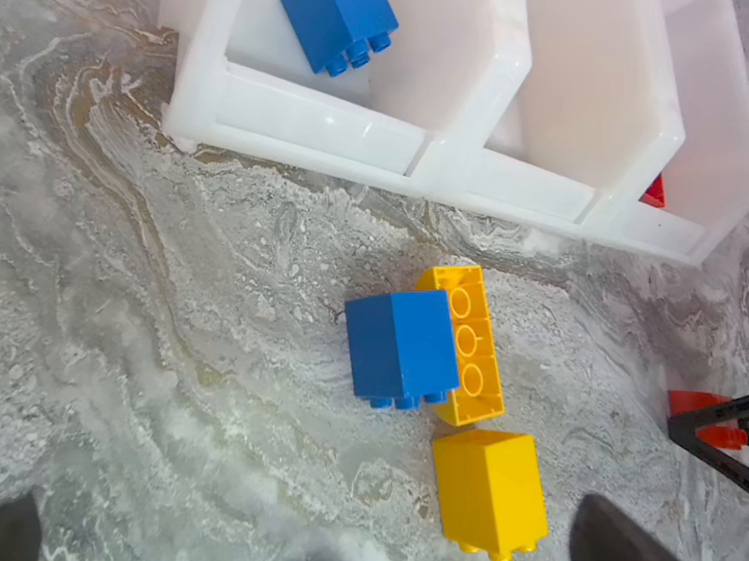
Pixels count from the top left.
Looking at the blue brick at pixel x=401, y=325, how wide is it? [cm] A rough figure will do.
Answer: about 4 cm
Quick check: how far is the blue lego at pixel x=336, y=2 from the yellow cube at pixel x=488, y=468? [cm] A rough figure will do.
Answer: about 19 cm
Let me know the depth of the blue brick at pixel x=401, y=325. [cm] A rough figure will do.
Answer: about 22 cm
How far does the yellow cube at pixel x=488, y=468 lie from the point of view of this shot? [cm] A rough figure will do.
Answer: about 23 cm
